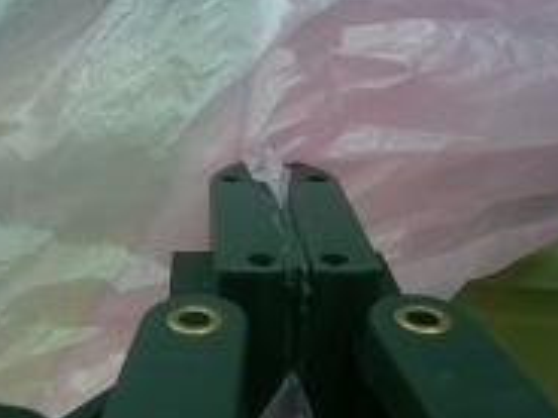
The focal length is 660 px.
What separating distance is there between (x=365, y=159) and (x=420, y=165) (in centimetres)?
1.1

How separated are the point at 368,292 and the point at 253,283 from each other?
0.015m

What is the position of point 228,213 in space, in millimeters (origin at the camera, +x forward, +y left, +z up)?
(98, 8, -1)

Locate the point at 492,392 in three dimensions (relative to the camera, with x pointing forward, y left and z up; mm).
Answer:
(65, -20, -17)

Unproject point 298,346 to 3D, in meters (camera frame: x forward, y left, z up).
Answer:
(0.087, -0.002, -0.018)

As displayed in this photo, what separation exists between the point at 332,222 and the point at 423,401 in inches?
1.45

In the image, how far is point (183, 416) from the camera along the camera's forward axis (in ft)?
0.195

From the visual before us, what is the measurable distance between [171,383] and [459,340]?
3.1 cm

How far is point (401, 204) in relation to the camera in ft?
0.448

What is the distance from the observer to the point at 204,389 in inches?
2.49

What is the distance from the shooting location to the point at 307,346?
0.280 ft

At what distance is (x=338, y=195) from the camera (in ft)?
0.343

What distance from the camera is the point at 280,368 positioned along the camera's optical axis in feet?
0.284

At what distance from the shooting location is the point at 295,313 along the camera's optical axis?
0.087 metres

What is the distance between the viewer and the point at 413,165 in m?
0.136

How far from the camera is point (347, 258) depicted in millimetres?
86
